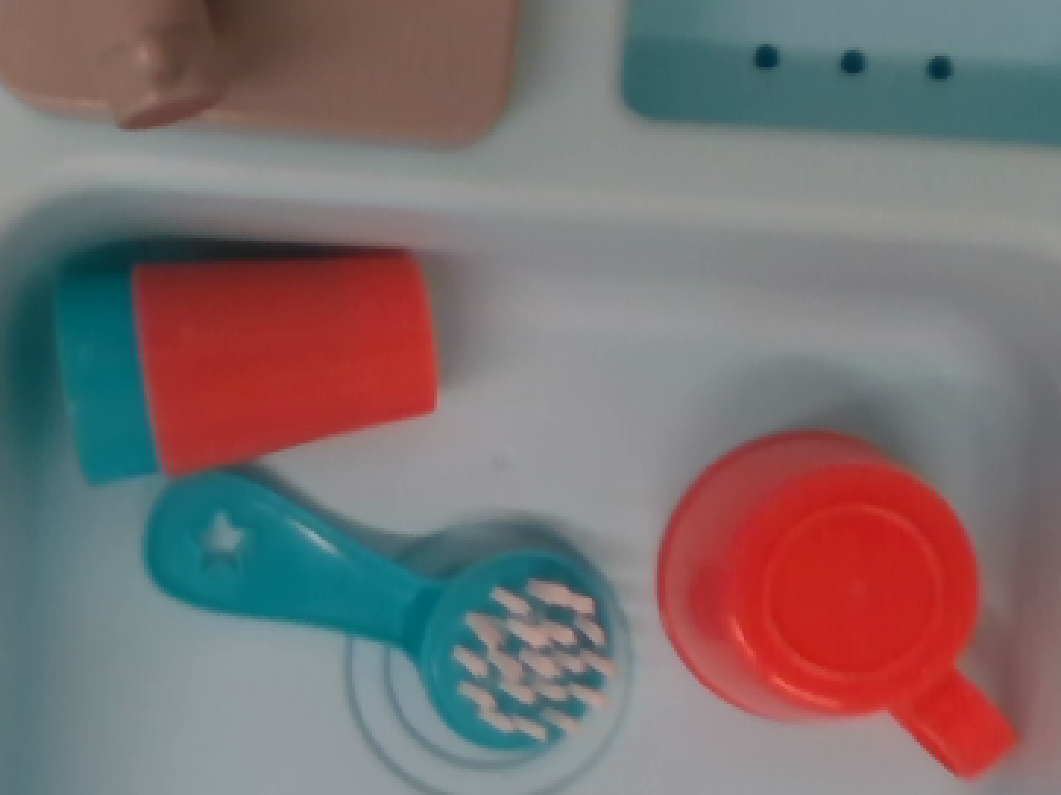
**Suppose a robot must pull the red cup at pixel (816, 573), not push it, so it lines up with the image centre. Which side of the red cup should the gripper hold, right or left? Answer in JSON.**
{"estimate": "left"}

**Suppose two copies of the red cup slid sideways at the same speed in opposite directions. Which way, left or right, is the one that exits the photo last going? Answer in JSON.**
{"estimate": "left"}

